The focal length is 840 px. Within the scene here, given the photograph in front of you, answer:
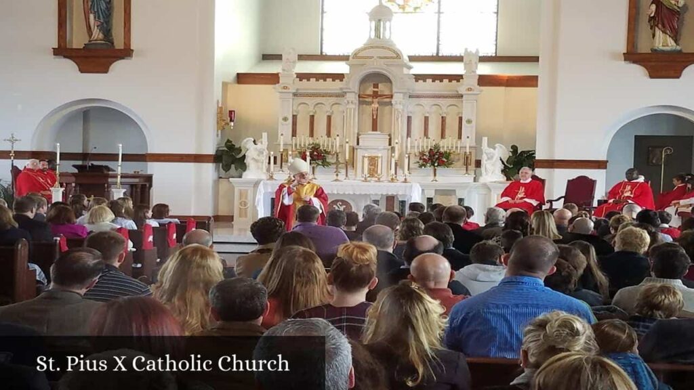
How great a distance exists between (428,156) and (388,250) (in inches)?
391

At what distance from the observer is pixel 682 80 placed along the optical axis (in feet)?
50.1

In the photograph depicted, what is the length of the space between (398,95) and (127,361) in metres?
14.8

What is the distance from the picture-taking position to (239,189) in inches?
632

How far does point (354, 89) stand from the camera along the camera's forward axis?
16812 mm

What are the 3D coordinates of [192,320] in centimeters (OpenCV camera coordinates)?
(-73, 59, 394)

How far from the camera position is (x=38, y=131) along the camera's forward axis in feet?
54.0

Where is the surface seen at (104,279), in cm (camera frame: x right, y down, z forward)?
(-142, 50, 488)

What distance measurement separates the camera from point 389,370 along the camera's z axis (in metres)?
3.01

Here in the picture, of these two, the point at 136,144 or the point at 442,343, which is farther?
the point at 136,144

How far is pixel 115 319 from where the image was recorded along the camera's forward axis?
8.72 ft

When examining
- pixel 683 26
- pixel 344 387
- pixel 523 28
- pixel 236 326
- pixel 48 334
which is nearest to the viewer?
pixel 344 387

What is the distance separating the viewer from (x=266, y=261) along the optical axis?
5.69 metres

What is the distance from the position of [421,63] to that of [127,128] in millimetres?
6885

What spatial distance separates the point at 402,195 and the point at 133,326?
12.4 meters

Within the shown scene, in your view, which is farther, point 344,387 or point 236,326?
point 236,326

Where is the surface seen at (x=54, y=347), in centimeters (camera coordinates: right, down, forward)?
(-118, 62, 337)

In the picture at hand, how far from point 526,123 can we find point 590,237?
34.7ft

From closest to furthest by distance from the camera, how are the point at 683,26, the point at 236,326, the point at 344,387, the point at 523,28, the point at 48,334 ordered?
the point at 344,387
the point at 236,326
the point at 48,334
the point at 683,26
the point at 523,28

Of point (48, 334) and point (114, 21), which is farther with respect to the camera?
point (114, 21)

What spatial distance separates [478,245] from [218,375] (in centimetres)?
288

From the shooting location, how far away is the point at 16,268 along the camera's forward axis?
5.93 metres

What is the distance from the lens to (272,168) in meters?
14.9
